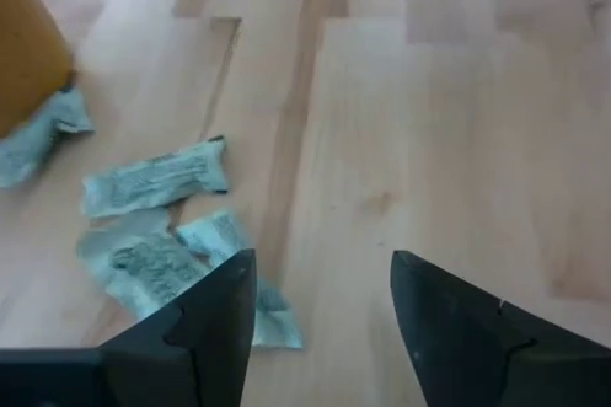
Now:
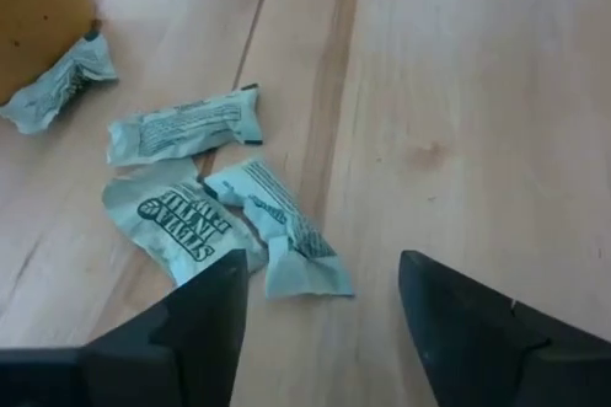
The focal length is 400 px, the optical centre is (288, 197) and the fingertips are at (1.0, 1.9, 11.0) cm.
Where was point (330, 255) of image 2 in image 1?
[283, 309]
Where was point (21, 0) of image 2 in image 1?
[0, 62]
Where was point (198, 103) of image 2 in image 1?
[168, 156]
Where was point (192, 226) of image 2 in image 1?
[161, 276]
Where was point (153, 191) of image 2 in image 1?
[125, 241]
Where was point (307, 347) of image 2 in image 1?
[264, 394]
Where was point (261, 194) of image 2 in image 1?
[225, 245]
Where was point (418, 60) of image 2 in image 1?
[370, 111]
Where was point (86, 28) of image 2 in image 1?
[62, 81]
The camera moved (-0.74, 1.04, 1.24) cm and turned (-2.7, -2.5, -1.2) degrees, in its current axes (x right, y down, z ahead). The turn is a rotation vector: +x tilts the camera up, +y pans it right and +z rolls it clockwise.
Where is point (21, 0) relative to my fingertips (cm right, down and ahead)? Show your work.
Same point in image 1: (0, 62)
Lens distortion: small
Without the rotation = (0, 62) rotated by (2.7, 2.5, 1.2) degrees = (24, 39)
Parallax in y = 39 - 0 = 39 px
Pixels from centre = 39 - 197 = -158 px
Depth = (focal length × move down - pixels from centre × move ahead) / parallax = (400 × 1.04 - (-158) × 1.24) / 39 = (416 - (-195.92)) / 39 = 611.92 / 39 = 15.7 cm
Right of the camera ≈ -10.7 cm
Down from the camera ≈ -7.9 cm
Offset = (right, down, depth) - fingertips = (-10.7, -7.9, 15.7) - (1.0, 1.9, 11.0) = (-11.7, -9.8, 4.7) cm
Between the fingers? no
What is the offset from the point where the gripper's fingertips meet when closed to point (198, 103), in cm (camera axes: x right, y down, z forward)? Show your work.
Same point in image 1: (168, 156)
Lens distortion: small
Without the rotation = (168, 156) rotated by (2.7, 2.5, 1.2) degrees = (187, 135)
Parallax in y = 135 - 103 = 32 px
Pixels from centre = 135 - 197 = -62 px
Depth = (focal length × move down - pixels from centre × move ahead) / parallax = (400 × 1.04 - (-62) × 1.24) / 32 = (416 - (-76.88)) / 32 = 492.88 / 32 = 15.4 cm
Right of the camera = (x - centre x) × depth / focal length = (198 - 288) × 15.4 / 400 = -3.5 cm
Down from the camera = (y - centre y) × depth / focal length = (103 - 197) × 15.4 / 400 = -3.6 cm
Offset = (right, down, depth) - fingertips = (-3.5, -3.6, 15.4) - (1.0, 1.9, 11.0) = (-4.5, -5.5, 4.4) cm
Between the fingers? no
